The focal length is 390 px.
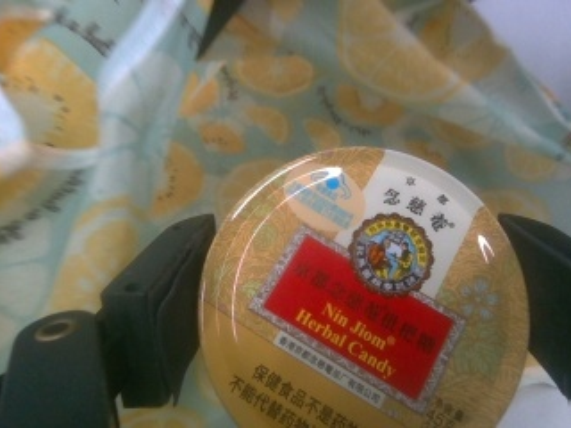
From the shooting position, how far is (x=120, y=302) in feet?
0.211

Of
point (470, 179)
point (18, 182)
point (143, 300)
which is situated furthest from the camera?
point (470, 179)

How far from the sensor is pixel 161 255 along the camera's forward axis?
0.251 ft

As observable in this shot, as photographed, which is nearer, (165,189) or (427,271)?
(427,271)

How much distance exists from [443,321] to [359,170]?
0.109 feet

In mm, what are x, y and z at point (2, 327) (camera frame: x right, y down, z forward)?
(-114, 46, 167)

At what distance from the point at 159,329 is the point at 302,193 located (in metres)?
0.035

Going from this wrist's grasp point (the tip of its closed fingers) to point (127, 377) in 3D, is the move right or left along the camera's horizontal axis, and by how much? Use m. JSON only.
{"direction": "left", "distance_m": 0.046}

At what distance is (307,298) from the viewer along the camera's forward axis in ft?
0.237

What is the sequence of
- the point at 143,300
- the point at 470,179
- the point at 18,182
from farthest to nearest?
the point at 470,179, the point at 18,182, the point at 143,300

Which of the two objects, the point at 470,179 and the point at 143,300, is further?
the point at 470,179

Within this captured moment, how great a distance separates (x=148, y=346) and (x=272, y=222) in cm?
3.0

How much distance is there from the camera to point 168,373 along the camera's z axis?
2.73 inches

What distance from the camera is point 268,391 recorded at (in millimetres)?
70

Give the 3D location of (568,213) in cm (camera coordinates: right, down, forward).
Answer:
(16.0, -0.1, 20.6)

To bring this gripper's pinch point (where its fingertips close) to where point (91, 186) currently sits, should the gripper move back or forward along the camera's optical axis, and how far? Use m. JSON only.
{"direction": "forward", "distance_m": 0.079}

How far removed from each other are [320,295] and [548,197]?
0.660 feet

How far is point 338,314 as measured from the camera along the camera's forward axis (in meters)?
0.071

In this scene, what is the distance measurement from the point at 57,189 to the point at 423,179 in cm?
17.9

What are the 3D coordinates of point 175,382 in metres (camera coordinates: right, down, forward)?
(-0.020, 0.031, 0.072)

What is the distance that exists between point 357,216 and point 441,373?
0.108ft

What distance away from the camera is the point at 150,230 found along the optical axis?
19.2 cm

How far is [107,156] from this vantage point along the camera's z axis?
0.639ft

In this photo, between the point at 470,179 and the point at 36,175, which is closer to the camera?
the point at 36,175

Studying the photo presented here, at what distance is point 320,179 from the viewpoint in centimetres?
7.7

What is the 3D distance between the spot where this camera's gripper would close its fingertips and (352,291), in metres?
0.041

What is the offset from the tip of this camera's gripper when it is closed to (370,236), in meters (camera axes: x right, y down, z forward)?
(-0.003, -0.003, -0.039)
